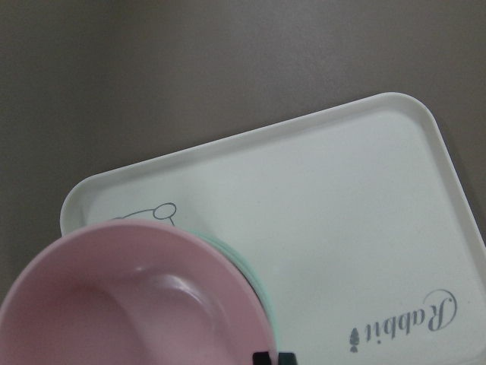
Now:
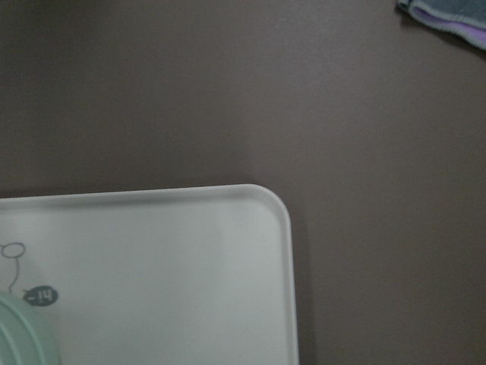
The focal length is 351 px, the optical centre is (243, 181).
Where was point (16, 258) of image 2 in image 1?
[170, 218]
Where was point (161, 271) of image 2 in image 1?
[319, 198]
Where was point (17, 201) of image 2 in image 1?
[159, 160]
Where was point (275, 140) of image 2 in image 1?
[395, 47]
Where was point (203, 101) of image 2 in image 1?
[313, 27]
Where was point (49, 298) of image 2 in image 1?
hidden
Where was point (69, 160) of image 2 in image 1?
[196, 113]
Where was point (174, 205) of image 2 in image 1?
[314, 131]
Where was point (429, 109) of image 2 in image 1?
out of view
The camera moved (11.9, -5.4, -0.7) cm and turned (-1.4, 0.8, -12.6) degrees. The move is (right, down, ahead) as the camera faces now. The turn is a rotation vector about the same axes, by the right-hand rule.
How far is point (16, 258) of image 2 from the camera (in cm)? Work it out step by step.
In image 1: (170, 218)
Lens distortion: small
Corrected for the turn = (170, 218) rotated by (1.4, -0.8, 12.6) degrees = (160, 192)
Parallax in x = 160 - 16 = 144 px
Pixels from centre = 160 - 243 = -83 px
Depth = (focal length * move right - pixels from centre * move ahead) / parallax = (351 * 11.9 - (-83) * (-0.7)) / 144 = (4176.9 - 58.1) / 144 = 4118.8 / 144 = 28.6 cm
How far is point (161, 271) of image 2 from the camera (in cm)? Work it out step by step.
In image 1: (319, 198)
Lens distortion: small
Corrected for the turn = (319, 198) rotated by (1.4, -0.8, 12.6) degrees = (309, 205)
Parallax in x = 309 - 161 = 148 px
Pixels from centre = 309 - 243 = 66 px
Depth = (focal length * move right - pixels from centre * move ahead) / parallax = (351 * 11.9 - 66 * (-0.7)) / 148 = (4176.9 - (-46.2)) / 148 = 4223.1 / 148 = 28.5 cm
